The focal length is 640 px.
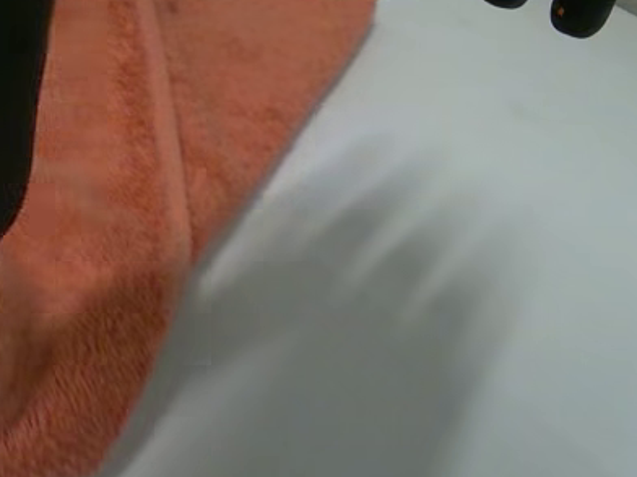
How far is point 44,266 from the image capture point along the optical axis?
303 mm

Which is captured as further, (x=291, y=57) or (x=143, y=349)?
(x=291, y=57)

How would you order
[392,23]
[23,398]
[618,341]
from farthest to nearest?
[392,23] > [618,341] > [23,398]

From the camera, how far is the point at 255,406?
11.54 inches

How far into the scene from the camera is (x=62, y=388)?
10.82 inches

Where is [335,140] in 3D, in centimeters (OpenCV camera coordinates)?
(1.1, -6.2, 40.1)

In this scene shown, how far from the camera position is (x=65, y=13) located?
41.8 centimetres

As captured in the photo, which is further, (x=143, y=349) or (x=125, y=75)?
(x=125, y=75)

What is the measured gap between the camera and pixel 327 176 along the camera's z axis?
1.261 ft

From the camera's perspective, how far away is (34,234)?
31.4 centimetres

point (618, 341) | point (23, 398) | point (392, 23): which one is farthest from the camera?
point (392, 23)

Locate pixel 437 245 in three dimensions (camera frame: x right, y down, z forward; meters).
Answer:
(0.068, 0.004, 0.370)

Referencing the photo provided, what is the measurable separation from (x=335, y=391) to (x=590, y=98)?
31.4cm

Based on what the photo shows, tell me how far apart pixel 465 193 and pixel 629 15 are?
0.356m

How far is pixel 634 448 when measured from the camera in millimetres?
322

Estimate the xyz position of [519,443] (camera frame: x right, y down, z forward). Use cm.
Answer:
(9.4, 9.6, 31.1)

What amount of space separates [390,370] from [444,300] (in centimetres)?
5.4

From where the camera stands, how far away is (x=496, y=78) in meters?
0.465

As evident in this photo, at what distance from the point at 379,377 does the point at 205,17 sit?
29.1 cm

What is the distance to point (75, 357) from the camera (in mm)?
283

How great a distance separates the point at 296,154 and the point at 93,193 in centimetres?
12.1

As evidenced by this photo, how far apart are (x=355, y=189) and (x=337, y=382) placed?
12.3 centimetres

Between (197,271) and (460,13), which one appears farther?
(460,13)
